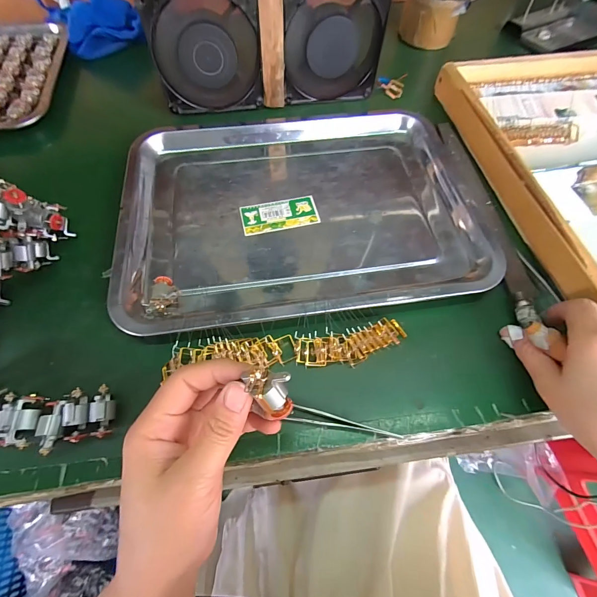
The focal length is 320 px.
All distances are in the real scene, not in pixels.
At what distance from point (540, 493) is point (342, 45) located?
98.7 cm

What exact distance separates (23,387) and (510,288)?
0.415 m

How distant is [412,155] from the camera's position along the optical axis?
1.277ft

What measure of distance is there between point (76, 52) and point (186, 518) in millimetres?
619

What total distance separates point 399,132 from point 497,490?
0.989 meters

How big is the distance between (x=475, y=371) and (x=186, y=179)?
0.349 meters

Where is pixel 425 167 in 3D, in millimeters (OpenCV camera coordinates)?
(148, -153, 379)

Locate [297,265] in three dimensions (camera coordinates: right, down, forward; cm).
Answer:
(-0.1, -3.1, 31.1)

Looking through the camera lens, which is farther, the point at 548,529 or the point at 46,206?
the point at 548,529

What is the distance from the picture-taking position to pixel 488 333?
0.280 m

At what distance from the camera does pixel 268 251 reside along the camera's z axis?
32.1 centimetres

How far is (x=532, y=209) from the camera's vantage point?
0.312 meters

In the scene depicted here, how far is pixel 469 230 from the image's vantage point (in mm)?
319

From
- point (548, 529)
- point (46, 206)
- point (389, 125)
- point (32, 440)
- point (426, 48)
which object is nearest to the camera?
point (32, 440)

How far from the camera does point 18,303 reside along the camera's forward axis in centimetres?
29.2

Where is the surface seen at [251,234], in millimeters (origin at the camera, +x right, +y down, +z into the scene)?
(-48, -65, 331)

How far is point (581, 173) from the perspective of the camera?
1.144ft

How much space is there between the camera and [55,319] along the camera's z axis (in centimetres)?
28.9

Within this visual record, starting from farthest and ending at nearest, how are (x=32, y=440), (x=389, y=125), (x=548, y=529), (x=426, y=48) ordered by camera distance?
(x=548, y=529)
(x=426, y=48)
(x=389, y=125)
(x=32, y=440)

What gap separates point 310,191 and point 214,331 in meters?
0.192

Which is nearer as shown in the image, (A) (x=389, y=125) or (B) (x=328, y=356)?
(B) (x=328, y=356)

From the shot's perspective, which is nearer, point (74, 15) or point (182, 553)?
point (182, 553)

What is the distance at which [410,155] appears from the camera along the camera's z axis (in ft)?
1.271
